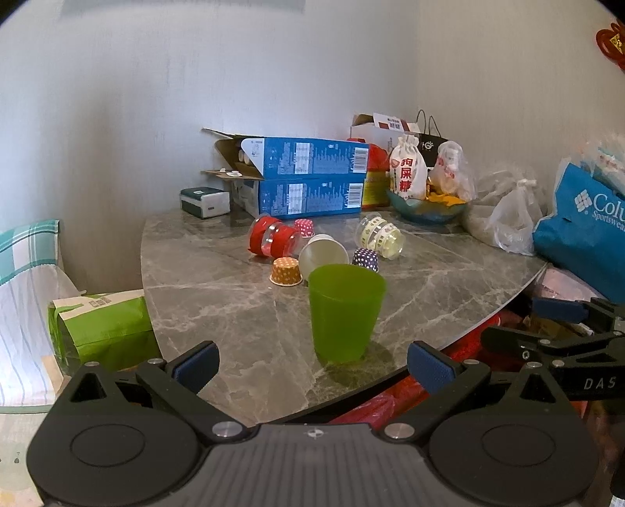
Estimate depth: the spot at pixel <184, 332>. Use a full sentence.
The range from the camera to the spot at pixel <184, 332> is 31.0 cm.
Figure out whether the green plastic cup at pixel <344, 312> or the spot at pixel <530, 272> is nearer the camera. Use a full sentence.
Looking at the spot at pixel <530, 272> and the green plastic cup at pixel <344, 312>, the camera sits closer to the green plastic cup at pixel <344, 312>.
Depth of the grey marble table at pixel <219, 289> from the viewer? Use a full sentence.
The depth of the grey marble table at pixel <219, 289> is 40.1 cm.
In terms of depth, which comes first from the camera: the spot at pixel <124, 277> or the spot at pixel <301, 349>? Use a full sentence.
Between the spot at pixel <124, 277> and the spot at pixel <301, 349>, the one closer to the camera is the spot at pixel <301, 349>.
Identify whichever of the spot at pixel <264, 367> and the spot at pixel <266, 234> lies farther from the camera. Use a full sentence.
Between the spot at pixel <266, 234> and the spot at pixel <264, 367>, the one that lies farther from the camera is the spot at pixel <266, 234>.
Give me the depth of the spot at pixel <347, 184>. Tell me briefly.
The depth of the spot at pixel <347, 184> is 75.6 cm.
